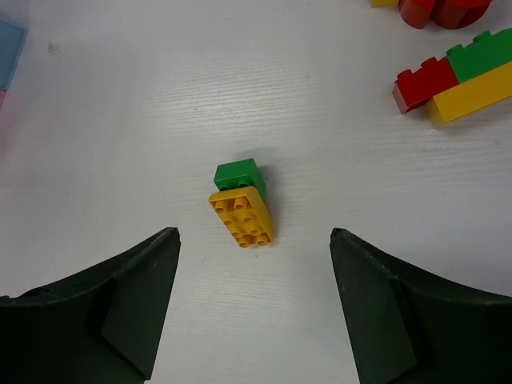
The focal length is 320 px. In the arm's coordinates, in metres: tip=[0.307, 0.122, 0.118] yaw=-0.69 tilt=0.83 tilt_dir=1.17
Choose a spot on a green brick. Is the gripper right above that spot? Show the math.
Green brick: pixel (490, 51)
Spot straight below the gripper: (299, 206)
Offset right in the image ≈ 0.121 m
Offset up in the image ≈ 0.101 m
Image right, in the arm's axes = (cos(yaw), sin(yaw)) = (cos(-0.69), sin(-0.69)) = (0.771, -0.637)
Image up, in the arm's axes = (-sin(yaw), cos(yaw)) = (0.637, 0.771)
Move = offset right × image right + offset up × image up = 0.121 × (0.771, -0.637) + 0.101 × (0.637, 0.771) = (0.158, 0.001) m
New position = tip + move = (0.307, 0.122) + (0.158, 0.001) = (0.465, 0.123) m
Distance to move = √(0.158² + 0.001²) = 0.158 m
Lined up (within 0.02 m)? 0.158 ≥ 0.02, so no
